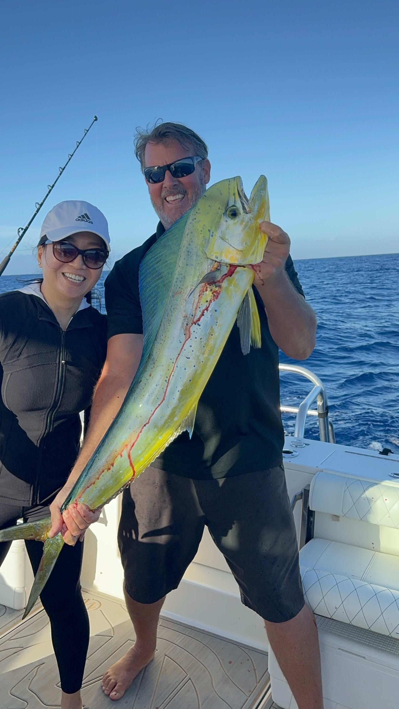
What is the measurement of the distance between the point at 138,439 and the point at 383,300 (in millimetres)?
22375

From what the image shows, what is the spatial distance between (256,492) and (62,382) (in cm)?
93

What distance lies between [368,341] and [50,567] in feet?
44.6

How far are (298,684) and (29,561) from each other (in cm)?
183

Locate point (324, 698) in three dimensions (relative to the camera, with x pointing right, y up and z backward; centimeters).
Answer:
(53, -146, -216)

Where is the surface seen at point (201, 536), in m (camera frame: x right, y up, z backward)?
(0.01, -0.82, -2.31)

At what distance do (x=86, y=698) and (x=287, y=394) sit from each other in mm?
7868

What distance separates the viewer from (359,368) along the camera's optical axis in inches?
464

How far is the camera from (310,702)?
2057 mm

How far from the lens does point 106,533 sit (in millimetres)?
3242

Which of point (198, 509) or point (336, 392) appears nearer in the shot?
point (198, 509)

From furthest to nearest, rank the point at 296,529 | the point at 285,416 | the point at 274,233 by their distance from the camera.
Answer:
the point at 285,416
the point at 296,529
the point at 274,233

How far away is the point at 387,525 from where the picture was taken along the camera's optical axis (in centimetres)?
237

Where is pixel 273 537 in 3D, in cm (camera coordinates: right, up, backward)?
(30, -75, -209)

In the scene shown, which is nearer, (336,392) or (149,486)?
(149,486)

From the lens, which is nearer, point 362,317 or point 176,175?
point 176,175

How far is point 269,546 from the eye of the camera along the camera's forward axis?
2072mm

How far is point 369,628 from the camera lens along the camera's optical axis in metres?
2.01

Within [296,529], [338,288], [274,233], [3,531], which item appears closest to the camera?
[274,233]

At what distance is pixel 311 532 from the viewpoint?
270cm

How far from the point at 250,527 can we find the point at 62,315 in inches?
47.4

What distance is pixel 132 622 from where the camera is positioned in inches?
107

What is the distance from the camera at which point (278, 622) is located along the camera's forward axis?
2027 millimetres
